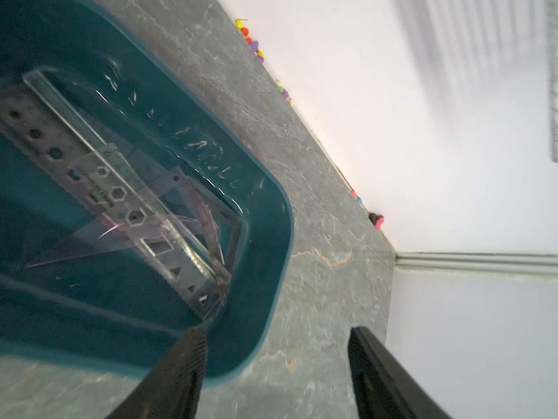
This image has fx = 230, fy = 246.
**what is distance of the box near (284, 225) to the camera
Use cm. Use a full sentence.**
In camera coordinates, the box near (284, 225) has a depth of 23.9 cm.

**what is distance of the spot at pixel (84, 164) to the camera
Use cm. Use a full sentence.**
In camera coordinates, the spot at pixel (84, 164) has a depth of 16.9 cm.

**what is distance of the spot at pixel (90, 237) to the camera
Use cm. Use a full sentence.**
In camera coordinates, the spot at pixel (90, 237) has a depth of 16.8 cm.

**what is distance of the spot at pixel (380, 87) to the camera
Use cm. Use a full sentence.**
In camera coordinates, the spot at pixel (380, 87) has a depth of 33.6 cm.

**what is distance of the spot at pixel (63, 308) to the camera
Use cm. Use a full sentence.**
In camera coordinates, the spot at pixel (63, 308) has a depth of 15.2 cm.

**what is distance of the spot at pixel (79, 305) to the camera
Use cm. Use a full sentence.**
In camera coordinates, the spot at pixel (79, 305) has a depth of 15.9 cm.

